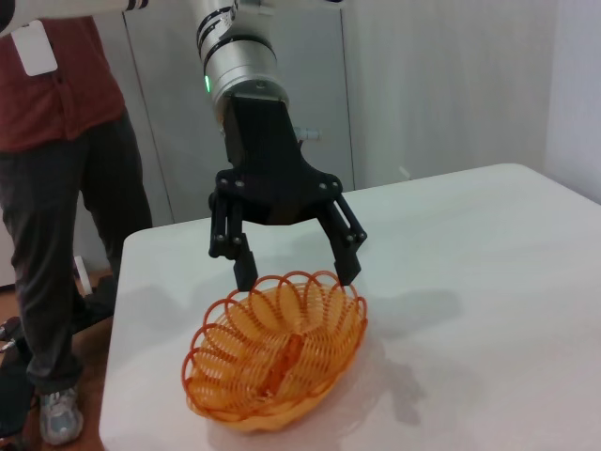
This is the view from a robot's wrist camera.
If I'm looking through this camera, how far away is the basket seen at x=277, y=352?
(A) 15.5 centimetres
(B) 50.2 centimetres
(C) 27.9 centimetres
B

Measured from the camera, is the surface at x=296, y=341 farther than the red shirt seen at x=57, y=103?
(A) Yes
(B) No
B

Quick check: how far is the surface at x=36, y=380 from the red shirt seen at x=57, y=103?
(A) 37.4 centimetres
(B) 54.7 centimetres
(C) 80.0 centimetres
C

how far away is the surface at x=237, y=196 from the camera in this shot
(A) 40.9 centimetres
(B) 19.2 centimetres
A

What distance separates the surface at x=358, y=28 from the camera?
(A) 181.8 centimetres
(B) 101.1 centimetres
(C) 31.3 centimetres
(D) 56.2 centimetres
A

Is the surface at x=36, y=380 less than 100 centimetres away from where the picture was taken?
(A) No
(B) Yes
A

